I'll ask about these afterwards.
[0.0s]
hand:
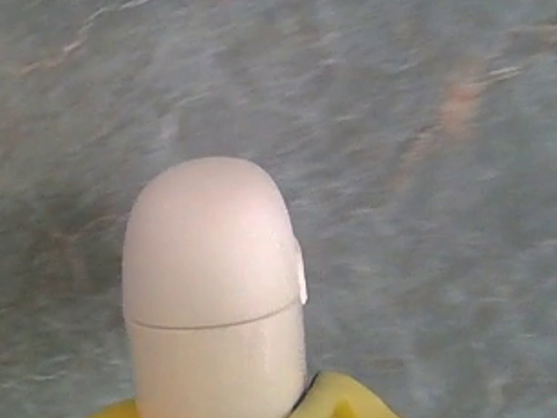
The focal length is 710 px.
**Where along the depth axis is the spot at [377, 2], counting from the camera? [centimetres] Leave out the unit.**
17.3

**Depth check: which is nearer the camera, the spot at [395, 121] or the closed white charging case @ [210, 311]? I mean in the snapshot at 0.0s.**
closed white charging case @ [210, 311]

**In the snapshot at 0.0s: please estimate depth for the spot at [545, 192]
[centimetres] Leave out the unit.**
20.3

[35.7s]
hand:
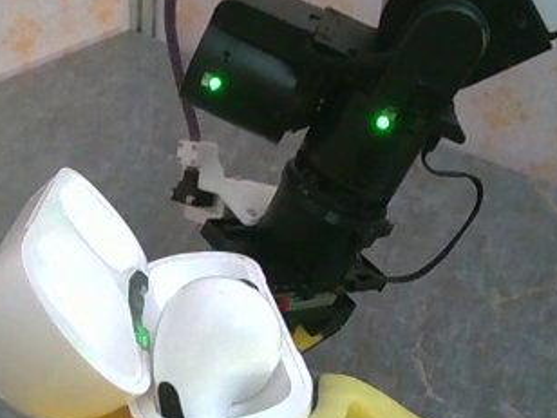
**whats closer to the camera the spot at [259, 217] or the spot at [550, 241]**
spot at [259, 217]

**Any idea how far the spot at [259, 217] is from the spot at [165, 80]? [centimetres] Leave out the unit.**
46.3

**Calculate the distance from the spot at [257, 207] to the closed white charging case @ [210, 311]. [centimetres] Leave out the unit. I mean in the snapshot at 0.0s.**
1.3

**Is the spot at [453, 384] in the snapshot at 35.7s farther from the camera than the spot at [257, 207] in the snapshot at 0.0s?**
yes

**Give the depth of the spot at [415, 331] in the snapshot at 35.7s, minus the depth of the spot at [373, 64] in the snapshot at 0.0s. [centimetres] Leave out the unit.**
36.7

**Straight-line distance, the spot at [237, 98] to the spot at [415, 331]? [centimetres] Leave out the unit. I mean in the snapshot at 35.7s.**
26.5

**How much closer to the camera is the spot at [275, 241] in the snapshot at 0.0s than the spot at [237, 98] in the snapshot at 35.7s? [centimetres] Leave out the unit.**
27.2

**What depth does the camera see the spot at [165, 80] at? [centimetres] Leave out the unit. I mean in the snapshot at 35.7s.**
82.7

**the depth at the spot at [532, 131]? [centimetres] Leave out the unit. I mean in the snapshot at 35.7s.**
77.9

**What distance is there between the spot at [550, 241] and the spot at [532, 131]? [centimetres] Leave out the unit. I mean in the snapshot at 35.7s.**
16.8

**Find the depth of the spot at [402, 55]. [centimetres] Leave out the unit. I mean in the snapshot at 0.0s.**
17.6

